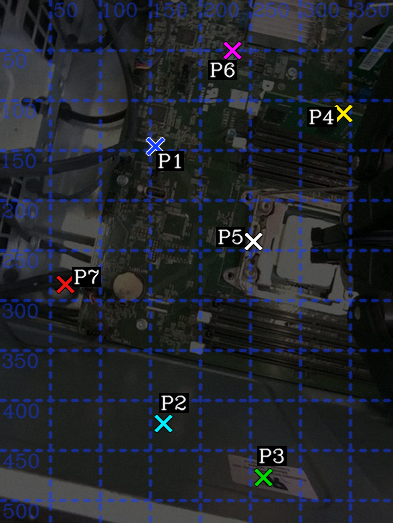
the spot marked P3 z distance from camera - 11.3 cm
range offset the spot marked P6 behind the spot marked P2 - 8.5 cm
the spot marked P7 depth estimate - 23.3 cm
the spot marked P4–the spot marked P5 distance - 9.4 cm
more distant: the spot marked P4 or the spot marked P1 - the spot marked P1
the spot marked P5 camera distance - 21.9 cm
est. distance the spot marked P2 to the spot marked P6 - 22.9 cm
